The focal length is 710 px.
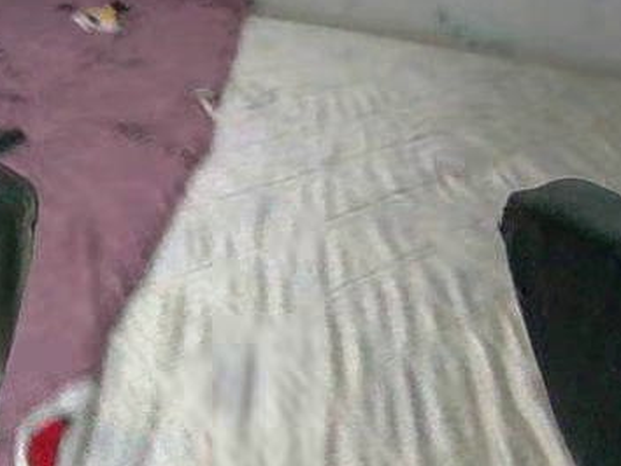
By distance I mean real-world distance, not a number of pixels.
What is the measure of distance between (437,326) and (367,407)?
0.455 ft

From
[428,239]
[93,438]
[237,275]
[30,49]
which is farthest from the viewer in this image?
[30,49]

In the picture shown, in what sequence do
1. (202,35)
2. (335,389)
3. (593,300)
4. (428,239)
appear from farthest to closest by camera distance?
(202,35) > (428,239) > (335,389) > (593,300)

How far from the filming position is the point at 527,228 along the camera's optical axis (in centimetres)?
10.3

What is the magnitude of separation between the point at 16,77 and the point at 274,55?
464 mm

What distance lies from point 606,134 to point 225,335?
2.711ft

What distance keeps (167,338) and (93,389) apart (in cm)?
9.5

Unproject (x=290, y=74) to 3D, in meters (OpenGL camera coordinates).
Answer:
(-0.033, 0.257, -1.158)

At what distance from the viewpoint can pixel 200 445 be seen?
535mm

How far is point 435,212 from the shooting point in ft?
2.90

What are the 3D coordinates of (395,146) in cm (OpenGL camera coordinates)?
(11.4, 12.0, -100.9)

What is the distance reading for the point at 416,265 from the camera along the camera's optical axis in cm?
78.5

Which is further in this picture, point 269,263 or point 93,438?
point 269,263

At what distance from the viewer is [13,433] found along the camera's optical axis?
1.533 ft

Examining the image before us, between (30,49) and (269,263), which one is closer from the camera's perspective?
(269,263)

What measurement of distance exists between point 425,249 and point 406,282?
0.07 m

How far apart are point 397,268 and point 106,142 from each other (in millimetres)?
355

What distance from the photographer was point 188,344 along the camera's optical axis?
61.4cm

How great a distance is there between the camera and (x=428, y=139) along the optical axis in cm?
105.3

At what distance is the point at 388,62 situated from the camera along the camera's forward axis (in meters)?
1.29

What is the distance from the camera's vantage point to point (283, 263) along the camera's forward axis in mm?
736

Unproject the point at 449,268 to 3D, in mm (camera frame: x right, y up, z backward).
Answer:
(144, -36, -792)

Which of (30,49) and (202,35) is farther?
(202,35)
